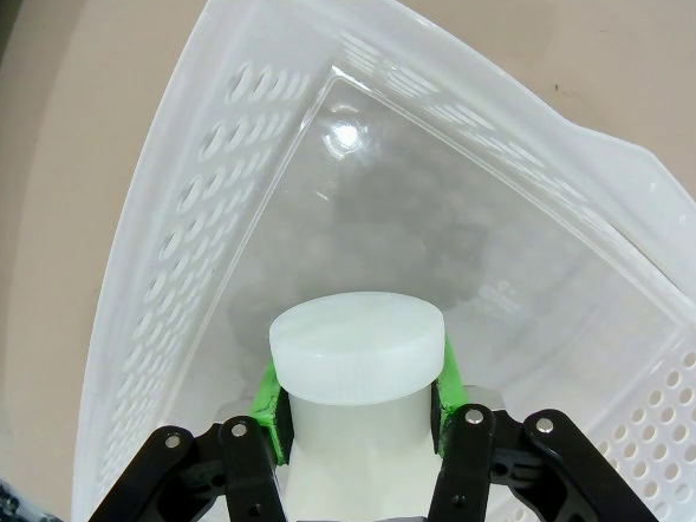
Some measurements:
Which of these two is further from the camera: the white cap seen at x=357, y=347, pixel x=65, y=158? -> Pixel x=65, y=158.
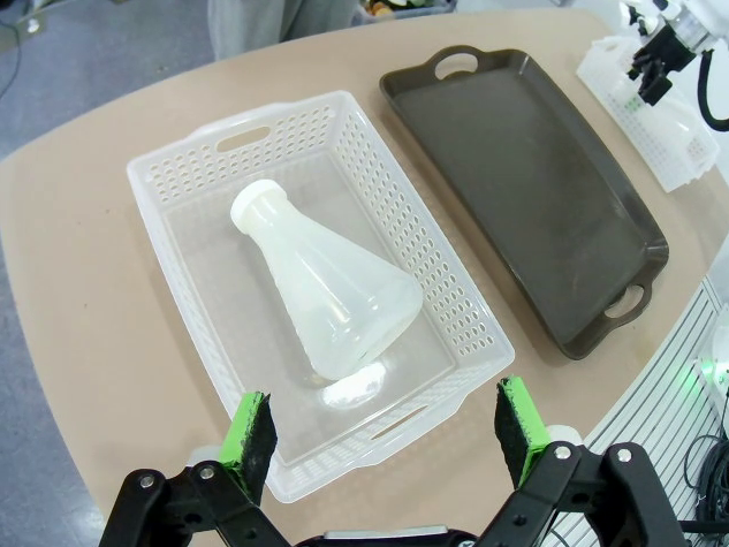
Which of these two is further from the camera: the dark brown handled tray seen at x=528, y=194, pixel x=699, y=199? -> Pixel x=699, y=199.
